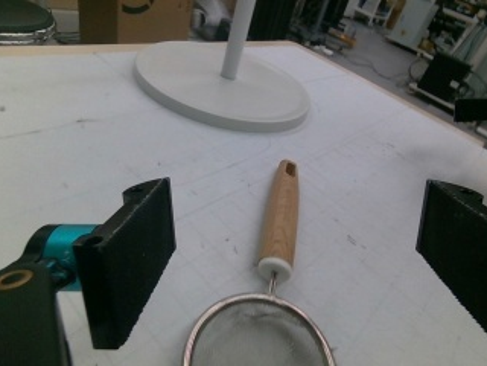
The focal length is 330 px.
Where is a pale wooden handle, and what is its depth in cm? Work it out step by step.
Pixel: (282, 218)
Endpoints: (264, 217), (297, 221)
Span in the image = sqrt((297 - 264)^2 + (221 - 217)^2) = 33 px
True span ≈ 2.2 cm
Distance = focal length * true span / span in the image = 330 * 2.2 / 33 = 22.0 cm
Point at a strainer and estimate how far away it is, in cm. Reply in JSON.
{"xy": [261, 337], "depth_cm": 17.1}
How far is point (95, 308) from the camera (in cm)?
6.4
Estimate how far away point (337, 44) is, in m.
3.430
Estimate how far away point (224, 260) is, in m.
0.203
